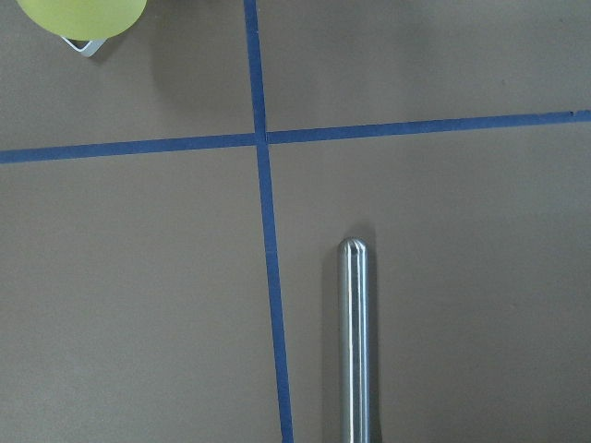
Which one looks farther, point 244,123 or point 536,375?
point 536,375

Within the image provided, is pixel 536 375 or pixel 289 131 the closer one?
pixel 289 131

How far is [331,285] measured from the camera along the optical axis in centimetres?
35.8

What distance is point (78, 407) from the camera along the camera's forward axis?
0.351 meters

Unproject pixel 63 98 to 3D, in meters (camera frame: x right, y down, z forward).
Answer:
(-0.181, -0.098, 0.333)

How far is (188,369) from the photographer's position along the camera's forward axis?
355 mm

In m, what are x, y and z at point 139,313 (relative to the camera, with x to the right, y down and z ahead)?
(-0.127, 0.073, 0.349)

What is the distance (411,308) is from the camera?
364mm

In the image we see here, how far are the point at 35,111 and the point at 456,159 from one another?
339 mm

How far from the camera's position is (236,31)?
0.339 metres

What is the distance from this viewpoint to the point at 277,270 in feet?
1.162

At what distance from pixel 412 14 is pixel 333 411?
336 mm

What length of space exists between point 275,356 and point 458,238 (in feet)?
0.601

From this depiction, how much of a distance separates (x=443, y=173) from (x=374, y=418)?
216 millimetres

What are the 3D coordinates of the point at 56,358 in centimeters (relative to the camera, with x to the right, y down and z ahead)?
(-19.4, 10.9, 34.7)

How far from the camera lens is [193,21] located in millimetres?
336

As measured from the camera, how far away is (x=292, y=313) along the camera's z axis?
0.357 metres

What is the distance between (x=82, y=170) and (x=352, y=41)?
23.8cm

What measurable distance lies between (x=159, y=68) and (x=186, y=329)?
210mm

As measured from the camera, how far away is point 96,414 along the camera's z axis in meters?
0.352
